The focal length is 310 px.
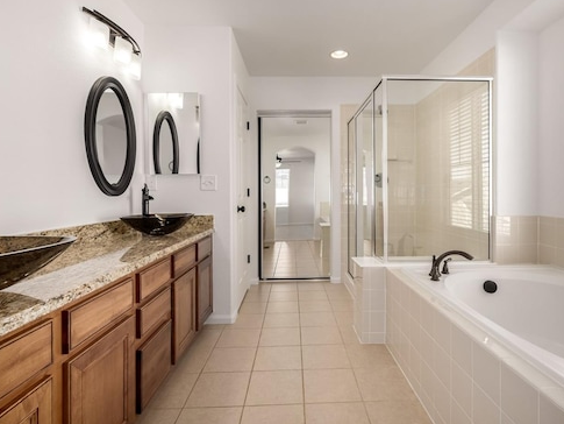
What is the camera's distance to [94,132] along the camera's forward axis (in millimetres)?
1943

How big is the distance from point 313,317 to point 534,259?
69.3 inches

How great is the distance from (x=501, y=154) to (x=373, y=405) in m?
1.84

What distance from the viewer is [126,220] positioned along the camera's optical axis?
1.98 m

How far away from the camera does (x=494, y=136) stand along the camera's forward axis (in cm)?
209

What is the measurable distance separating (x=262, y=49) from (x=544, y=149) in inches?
97.8

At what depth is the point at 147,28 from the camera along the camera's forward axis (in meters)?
2.58

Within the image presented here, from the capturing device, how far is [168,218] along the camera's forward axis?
209 cm

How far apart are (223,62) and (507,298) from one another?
2698 mm

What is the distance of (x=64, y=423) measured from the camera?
3.35 ft

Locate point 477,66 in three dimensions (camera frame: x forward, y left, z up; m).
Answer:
(2.26, -1.54, 1.14)

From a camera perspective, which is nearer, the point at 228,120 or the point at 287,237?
the point at 228,120

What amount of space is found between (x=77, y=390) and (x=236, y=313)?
1.82 m

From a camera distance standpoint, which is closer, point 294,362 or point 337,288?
point 294,362

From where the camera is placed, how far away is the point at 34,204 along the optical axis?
1.58 meters

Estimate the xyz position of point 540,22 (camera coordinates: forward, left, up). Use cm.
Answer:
(184, -171, 125)

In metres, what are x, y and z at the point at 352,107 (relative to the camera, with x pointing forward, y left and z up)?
(3.59, -0.86, 1.25)

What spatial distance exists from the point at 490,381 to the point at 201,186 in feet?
7.39

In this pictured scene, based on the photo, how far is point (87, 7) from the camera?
1892 millimetres

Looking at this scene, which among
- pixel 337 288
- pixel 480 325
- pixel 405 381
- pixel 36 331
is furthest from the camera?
pixel 337 288

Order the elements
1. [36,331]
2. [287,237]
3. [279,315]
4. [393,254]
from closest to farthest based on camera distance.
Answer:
[36,331]
[393,254]
[279,315]
[287,237]

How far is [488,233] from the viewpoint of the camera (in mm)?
2192

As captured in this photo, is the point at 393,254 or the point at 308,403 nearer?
the point at 308,403
